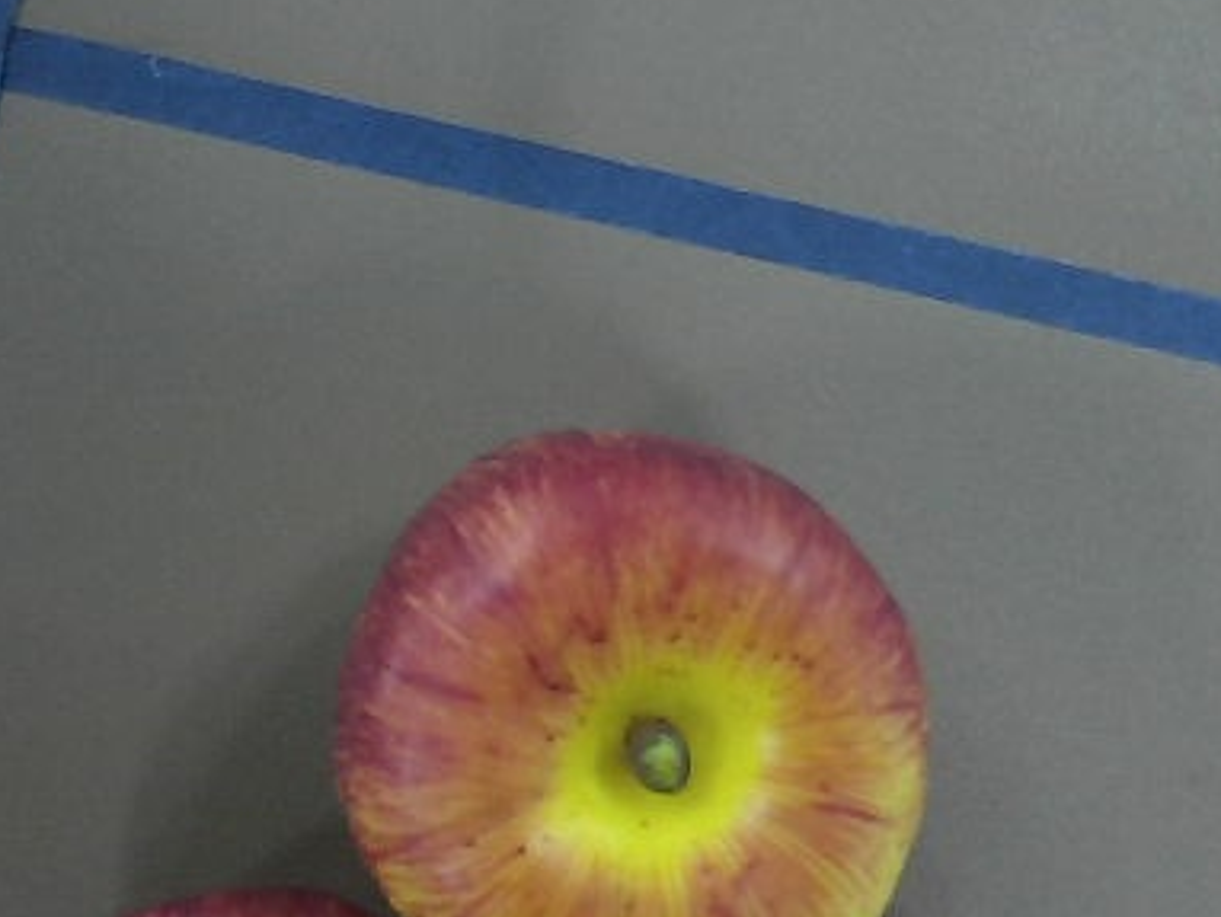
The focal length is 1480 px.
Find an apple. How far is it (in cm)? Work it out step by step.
Position in the image: (631, 704)
Edge pixels: (340, 720), (925, 720)
Size in pixels = 925 - 340 = 585 px
Physical size: about 6.5 cm
Depth = focal length * physical size / size in pixels = 1480 * 6.5 / 585 = 16.4 cm
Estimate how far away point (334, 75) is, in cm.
22.3
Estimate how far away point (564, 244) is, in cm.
22.3
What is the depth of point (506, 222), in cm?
22.3
